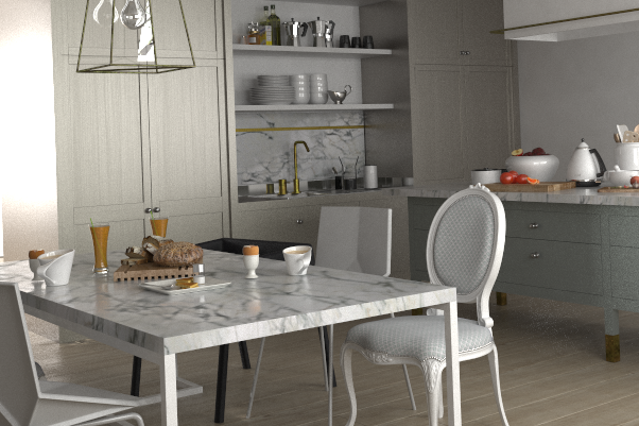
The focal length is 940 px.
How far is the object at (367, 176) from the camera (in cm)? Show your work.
Edges: (332, 170), (376, 170)
True size ≈ 30.4 cm
Apparent size = 376 − 332 = 44 px
Depth = focal length × true size / apparent size = 940 × 30.4 / 44 = 649.5 cm
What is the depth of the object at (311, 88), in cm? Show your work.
Edges: (290, 84), (327, 84)
True size ≈ 24.9 cm
Apparent size = 327 − 290 = 37 px
Depth = focal length × true size / apparent size = 940 × 24.9 / 37 = 632.6 cm
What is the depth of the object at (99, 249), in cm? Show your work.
Edges: (99, 225), (99, 273)
True size ≈ 16.2 cm
Apparent size = 273 − 225 = 48 px
Depth = focal length × true size / apparent size = 940 × 16.2 / 48 = 317.2 cm
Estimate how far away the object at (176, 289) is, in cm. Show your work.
Edges: (148, 289), (230, 281)
True size ≈ 24.1 cm
Apparent size = √((230 − 148)² + (289 − 281)²) = 82 px
Depth = focal length × true size / apparent size = 940 × 24.1 / 82 = 276.3 cm
